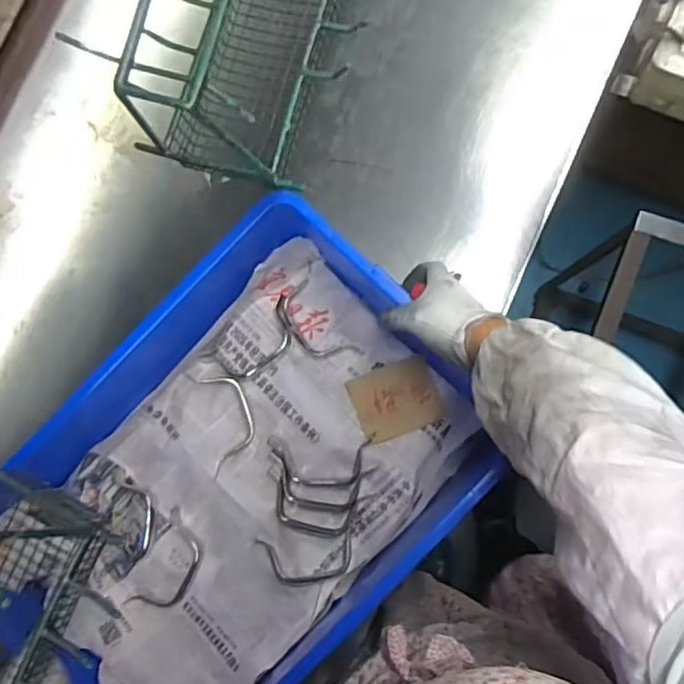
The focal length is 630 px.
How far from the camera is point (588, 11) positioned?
84.5 cm

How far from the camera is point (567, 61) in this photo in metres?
0.837

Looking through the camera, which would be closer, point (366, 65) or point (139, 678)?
point (139, 678)

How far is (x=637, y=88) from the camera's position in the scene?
80.1 cm

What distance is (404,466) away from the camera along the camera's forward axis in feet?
2.292

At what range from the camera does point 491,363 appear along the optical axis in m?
0.478

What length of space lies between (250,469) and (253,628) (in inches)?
7.00

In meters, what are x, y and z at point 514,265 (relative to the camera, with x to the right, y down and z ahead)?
(0.219, -0.095, 0.809)

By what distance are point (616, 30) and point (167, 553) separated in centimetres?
86.4

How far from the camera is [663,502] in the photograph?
33.1 centimetres

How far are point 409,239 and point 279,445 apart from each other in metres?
0.311

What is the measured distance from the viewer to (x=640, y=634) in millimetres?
288

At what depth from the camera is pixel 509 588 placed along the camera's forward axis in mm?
783

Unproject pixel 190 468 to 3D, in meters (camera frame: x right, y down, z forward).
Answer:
(-0.178, 0.150, 0.726)

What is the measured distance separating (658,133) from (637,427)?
3.108 ft

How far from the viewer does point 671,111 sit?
804mm

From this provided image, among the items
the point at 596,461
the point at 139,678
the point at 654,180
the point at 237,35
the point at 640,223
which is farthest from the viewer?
the point at 654,180

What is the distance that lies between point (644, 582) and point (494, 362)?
0.207m

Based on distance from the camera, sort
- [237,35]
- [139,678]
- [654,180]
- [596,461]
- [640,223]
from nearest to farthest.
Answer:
[596,461] < [237,35] < [139,678] < [640,223] < [654,180]

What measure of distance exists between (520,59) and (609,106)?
399 millimetres

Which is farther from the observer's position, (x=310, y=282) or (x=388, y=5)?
(x=388, y=5)

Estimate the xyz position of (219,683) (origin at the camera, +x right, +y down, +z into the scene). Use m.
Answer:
(-0.135, 0.378, 0.670)

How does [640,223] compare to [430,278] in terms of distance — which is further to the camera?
[640,223]
